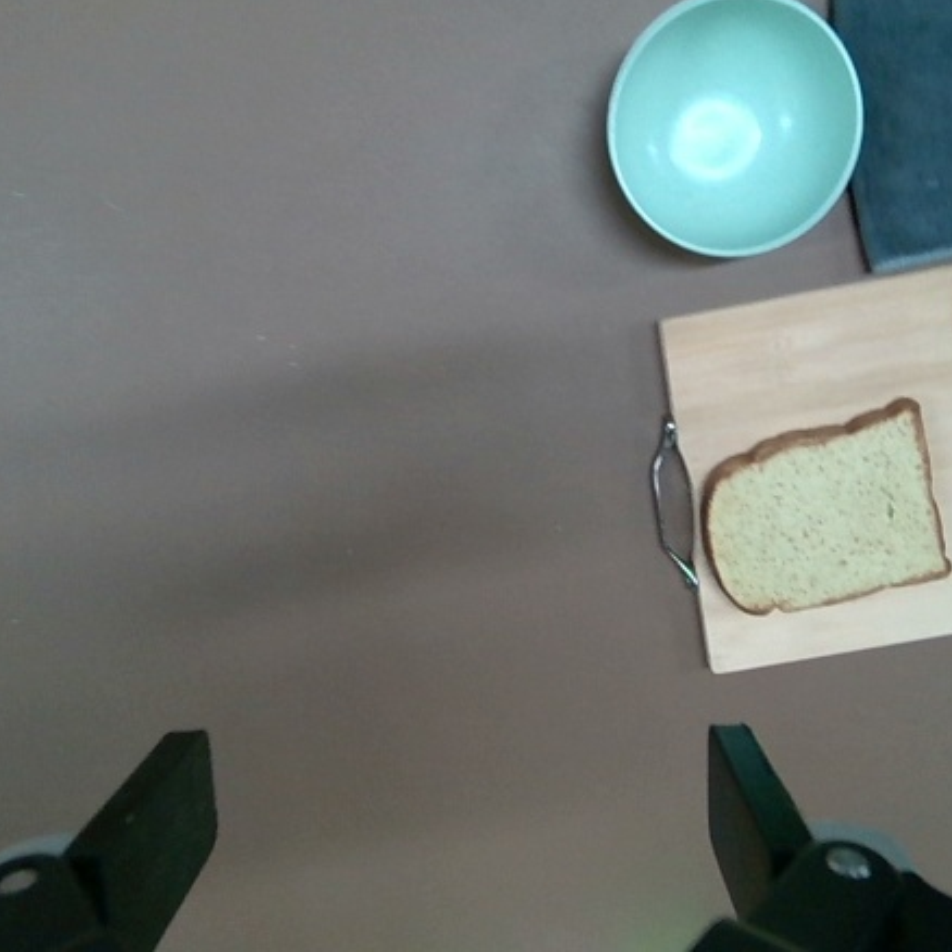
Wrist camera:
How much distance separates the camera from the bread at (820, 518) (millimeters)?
about 524 mm
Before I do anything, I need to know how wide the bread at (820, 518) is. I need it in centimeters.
about 14.3 cm
